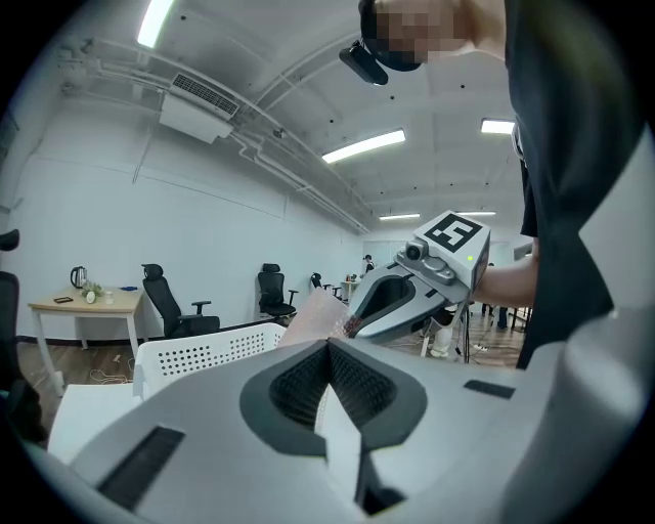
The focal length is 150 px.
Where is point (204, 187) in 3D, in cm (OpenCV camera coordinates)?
(-184.2, -112.9, 182.9)

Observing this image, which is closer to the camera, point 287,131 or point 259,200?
point 287,131

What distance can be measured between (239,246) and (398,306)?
275.5 centimetres

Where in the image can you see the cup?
(312, 322)

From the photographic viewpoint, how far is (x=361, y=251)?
20.568ft

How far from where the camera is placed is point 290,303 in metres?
2.770

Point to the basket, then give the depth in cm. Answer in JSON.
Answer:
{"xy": [205, 353], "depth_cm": 28.4}

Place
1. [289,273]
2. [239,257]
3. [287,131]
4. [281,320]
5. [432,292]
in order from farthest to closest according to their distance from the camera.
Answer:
[289,273] > [281,320] > [239,257] > [287,131] > [432,292]

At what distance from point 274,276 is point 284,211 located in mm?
1401

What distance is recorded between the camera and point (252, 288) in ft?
8.561

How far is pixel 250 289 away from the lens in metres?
2.583

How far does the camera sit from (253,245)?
2.612 metres

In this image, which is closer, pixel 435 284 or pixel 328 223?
pixel 435 284

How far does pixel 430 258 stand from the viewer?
0.157 meters

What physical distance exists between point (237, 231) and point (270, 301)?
1.331 meters

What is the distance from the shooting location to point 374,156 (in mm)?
3053

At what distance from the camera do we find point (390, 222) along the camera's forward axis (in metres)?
5.723

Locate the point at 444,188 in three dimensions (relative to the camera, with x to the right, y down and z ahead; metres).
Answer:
(3.539, -2.231, 3.736)

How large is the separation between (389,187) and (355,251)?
2643mm
